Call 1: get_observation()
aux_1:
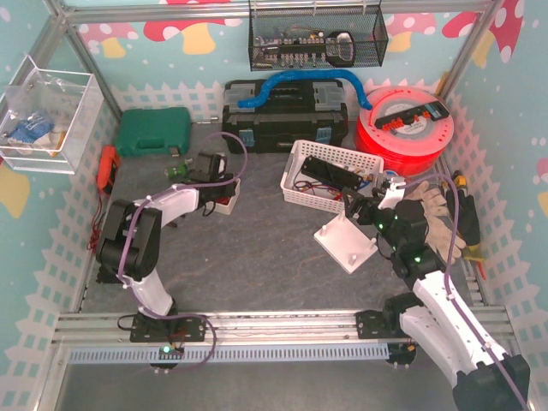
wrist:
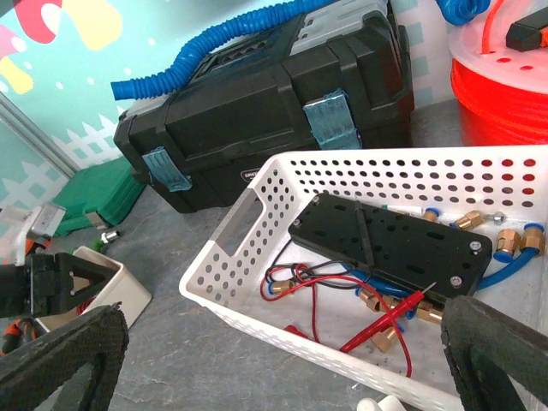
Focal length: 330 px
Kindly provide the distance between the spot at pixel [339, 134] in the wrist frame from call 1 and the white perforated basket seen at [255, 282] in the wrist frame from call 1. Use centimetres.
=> 19.5 centimetres
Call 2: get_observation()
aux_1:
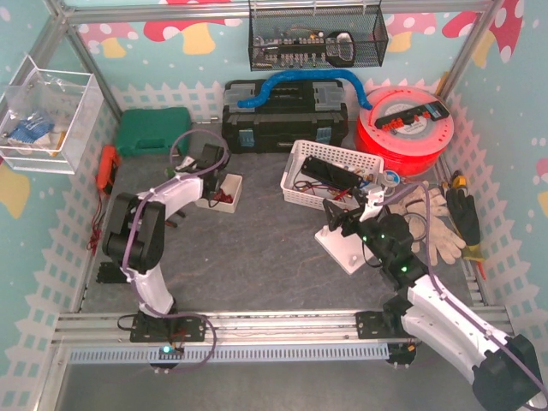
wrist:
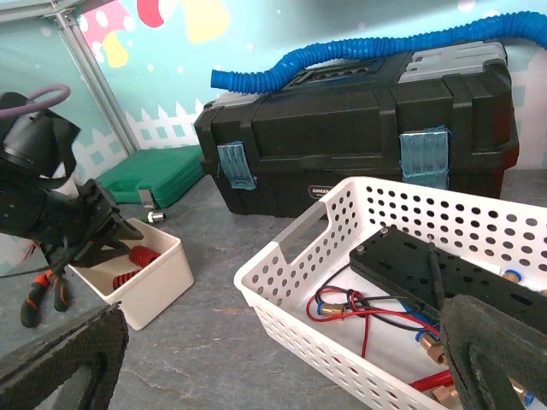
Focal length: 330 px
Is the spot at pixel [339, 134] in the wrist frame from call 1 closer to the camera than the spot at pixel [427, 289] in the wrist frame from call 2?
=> no
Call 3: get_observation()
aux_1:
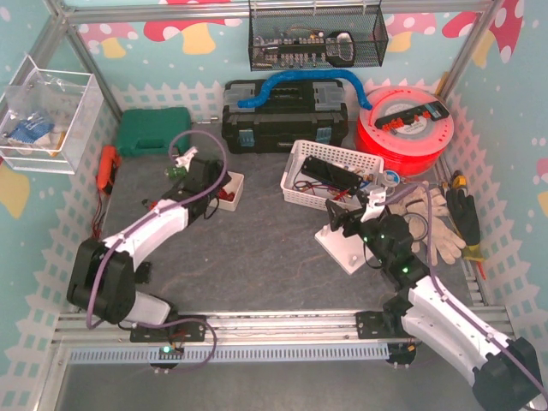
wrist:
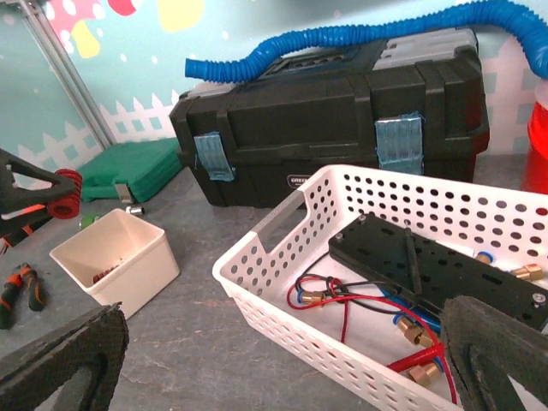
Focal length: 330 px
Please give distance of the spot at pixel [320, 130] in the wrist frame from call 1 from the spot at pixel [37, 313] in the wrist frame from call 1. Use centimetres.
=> 35.2 centimetres
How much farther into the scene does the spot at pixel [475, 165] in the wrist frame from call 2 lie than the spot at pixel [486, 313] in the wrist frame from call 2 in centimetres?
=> 25.7 centimetres
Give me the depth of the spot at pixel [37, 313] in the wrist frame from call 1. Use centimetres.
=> 33.4 centimetres
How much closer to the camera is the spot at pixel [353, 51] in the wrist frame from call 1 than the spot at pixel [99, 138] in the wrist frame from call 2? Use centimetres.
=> 50.6 centimetres
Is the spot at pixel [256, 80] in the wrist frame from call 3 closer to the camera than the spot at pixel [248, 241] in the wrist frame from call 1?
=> no
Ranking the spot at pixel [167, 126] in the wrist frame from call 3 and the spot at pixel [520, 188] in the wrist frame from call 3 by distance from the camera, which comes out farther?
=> the spot at pixel [167, 126] in the wrist frame from call 3
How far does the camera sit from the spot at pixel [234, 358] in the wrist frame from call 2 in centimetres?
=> 33.8 centimetres
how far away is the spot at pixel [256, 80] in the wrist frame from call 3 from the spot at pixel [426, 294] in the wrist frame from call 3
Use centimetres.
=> 33.1 centimetres
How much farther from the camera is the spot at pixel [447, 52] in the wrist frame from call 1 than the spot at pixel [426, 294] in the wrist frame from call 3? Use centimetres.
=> 18.8 centimetres
